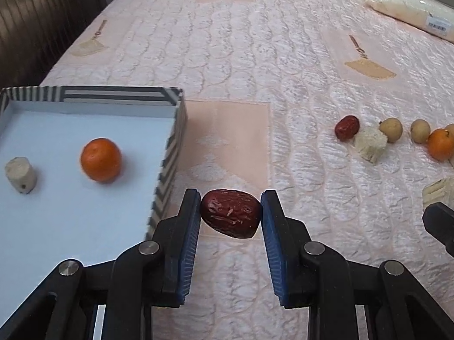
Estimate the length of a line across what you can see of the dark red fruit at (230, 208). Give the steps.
Real size ≈ 2.0 cm
Edges: (223, 233), (237, 190)
Size in the image = √((237 - 223)² + (233 - 190)²) = 45 px
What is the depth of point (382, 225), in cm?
17.9
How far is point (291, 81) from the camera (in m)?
0.280
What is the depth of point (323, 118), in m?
0.248
